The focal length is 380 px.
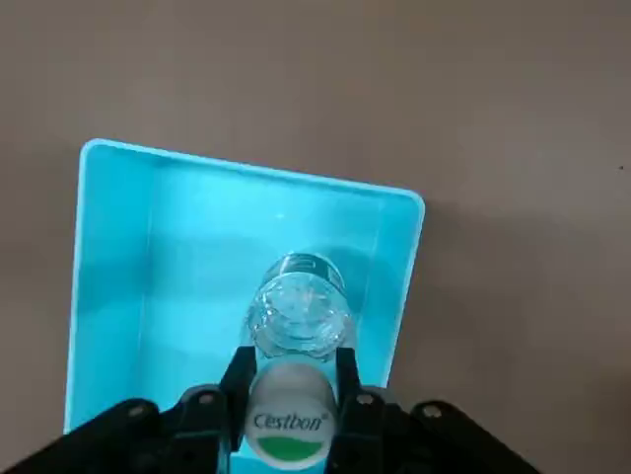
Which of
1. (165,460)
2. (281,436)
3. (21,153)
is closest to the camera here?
(165,460)

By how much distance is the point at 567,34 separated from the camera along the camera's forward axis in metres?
0.34

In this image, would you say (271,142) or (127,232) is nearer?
(127,232)

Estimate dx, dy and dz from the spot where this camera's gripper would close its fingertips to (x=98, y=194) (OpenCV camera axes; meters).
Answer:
(-0.153, -0.086, 0.124)

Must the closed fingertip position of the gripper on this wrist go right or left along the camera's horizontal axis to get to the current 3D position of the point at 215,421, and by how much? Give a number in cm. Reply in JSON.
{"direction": "left", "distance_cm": 1.8}

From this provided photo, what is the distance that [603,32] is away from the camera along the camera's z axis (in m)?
0.34

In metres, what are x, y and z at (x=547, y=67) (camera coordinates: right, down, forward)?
(0.212, -0.161, 0.349)

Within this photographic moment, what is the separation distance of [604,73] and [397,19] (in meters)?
0.20

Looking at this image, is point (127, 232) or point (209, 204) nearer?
point (127, 232)

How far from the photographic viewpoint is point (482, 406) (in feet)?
1.33

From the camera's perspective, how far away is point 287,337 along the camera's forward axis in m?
0.18

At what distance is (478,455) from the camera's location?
8.4cm

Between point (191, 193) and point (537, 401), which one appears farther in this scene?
point (537, 401)

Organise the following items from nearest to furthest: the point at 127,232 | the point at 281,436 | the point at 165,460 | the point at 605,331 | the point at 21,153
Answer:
the point at 165,460, the point at 281,436, the point at 127,232, the point at 21,153, the point at 605,331

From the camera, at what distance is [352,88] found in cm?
35.0

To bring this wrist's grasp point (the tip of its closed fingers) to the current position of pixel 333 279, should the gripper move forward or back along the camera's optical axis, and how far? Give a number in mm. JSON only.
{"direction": "forward", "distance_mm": 74}

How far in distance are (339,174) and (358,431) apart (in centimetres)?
29.4

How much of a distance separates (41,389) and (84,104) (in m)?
0.29

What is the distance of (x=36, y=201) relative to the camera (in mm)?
364

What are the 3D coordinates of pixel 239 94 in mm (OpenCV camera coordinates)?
(-72, -136, 349)

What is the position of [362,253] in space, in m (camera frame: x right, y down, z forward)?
(0.044, 0.011, 0.376)

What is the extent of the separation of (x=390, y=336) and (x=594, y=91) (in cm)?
29.9

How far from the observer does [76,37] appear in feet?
1.11

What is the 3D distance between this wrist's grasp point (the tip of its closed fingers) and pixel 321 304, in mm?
45

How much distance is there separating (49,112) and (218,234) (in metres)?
0.19

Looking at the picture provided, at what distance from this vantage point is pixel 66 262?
1.228ft

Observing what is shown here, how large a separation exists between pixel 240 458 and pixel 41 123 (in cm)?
38.9
